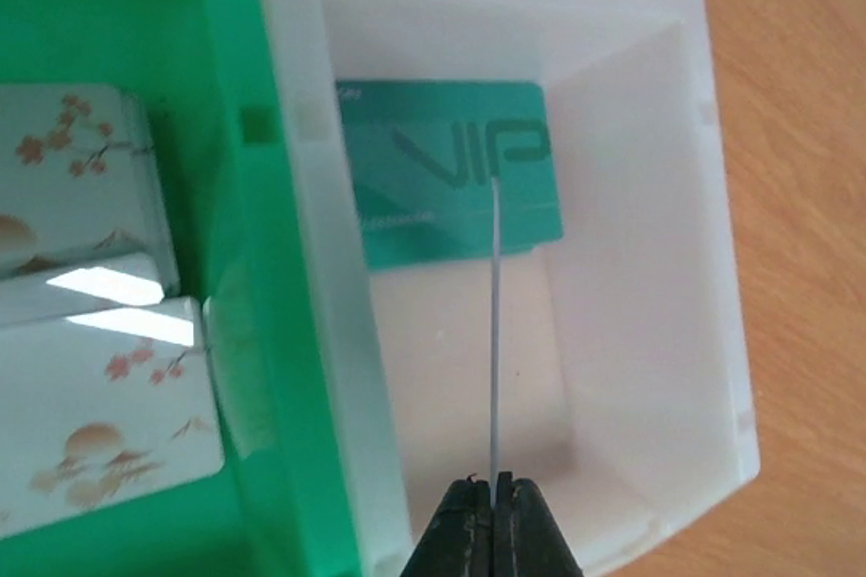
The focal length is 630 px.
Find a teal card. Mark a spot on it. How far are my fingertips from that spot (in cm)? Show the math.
Where the fingertips would meet: at (492, 516), depth ≈ 9.5 cm
Teal card: at (427, 143), depth ≈ 18.8 cm
Forward = object depth - fingertip depth = 18.8 - 9.5 = 9.3 cm
Right of the fingertips ≈ -1.9 cm
Down from the fingertips ≈ -7.9 cm
Distance = √(forward² + right² + down²) = √(9.3² + (-1.9)² + (-7.9)²) = 12.3 cm
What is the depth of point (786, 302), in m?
0.318
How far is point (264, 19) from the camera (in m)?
0.114
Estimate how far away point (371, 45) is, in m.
0.153
